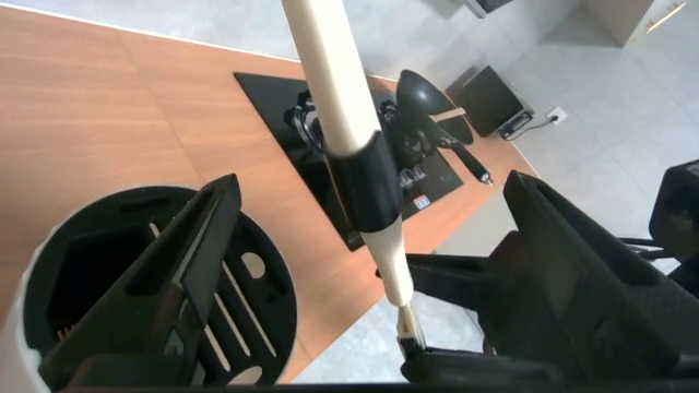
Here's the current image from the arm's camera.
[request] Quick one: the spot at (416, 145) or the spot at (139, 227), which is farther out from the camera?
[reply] the spot at (416, 145)
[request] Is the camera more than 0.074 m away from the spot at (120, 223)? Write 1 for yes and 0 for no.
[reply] 1
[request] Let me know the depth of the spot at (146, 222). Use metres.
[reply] 0.173 m
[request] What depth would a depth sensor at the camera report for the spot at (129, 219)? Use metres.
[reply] 0.168 m
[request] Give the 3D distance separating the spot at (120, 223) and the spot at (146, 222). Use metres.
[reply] 0.011 m
